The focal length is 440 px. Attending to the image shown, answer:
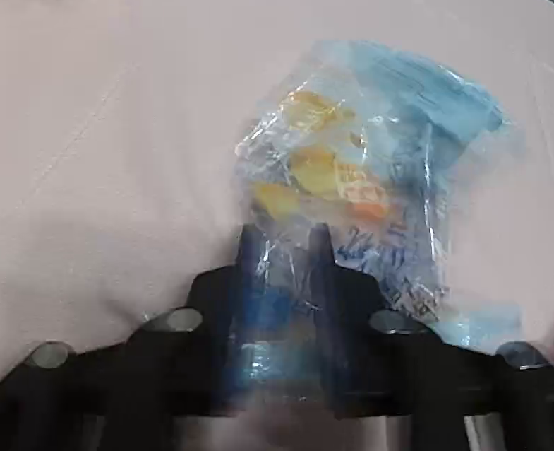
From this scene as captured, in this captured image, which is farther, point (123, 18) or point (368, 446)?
point (123, 18)

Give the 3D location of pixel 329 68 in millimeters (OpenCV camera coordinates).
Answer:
(23, -67, 177)

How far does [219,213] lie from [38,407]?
3.56 inches

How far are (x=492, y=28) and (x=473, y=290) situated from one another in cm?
18.8

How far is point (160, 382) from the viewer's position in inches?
2.72

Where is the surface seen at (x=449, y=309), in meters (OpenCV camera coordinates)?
(0.061, 0.033, 0.147)

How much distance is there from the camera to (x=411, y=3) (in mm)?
223

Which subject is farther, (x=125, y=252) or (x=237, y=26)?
(x=237, y=26)

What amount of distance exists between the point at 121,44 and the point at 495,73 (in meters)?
0.202

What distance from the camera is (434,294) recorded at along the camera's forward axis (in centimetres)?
14.8

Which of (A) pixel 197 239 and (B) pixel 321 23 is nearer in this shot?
(A) pixel 197 239

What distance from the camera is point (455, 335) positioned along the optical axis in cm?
14.3

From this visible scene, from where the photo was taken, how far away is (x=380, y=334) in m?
0.083

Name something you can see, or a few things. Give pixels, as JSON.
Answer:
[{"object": "blue wrapper", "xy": [371, 131]}]

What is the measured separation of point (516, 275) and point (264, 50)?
0.146 m

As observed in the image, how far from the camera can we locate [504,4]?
262 millimetres

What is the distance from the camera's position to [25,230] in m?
0.120

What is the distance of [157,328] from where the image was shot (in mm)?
83
